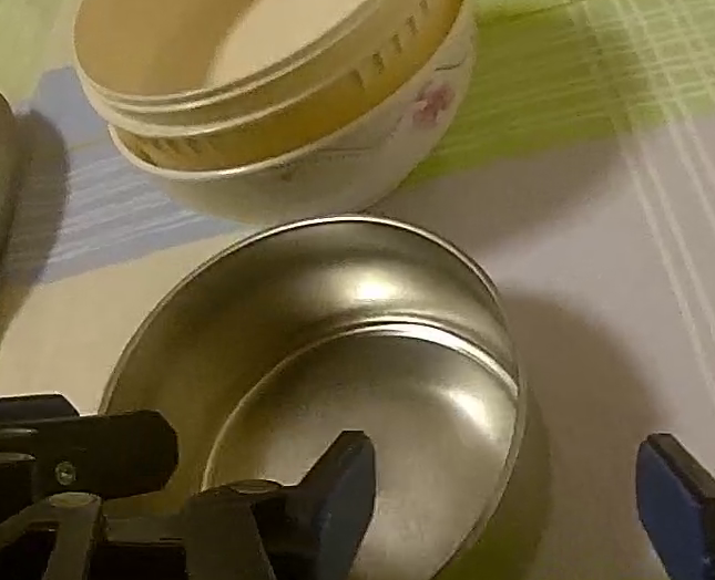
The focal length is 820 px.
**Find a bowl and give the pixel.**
(329, 374)

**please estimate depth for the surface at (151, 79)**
0.264 m.

